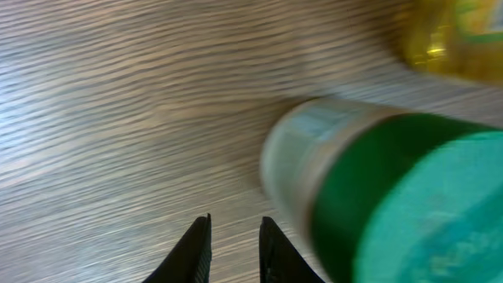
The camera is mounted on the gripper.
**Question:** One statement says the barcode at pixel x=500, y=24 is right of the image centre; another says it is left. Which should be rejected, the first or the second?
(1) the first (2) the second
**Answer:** (2) the second

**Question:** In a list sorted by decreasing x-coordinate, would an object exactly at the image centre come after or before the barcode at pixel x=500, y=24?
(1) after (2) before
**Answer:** (1) after

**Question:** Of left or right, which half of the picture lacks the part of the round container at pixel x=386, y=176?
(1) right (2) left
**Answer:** (2) left

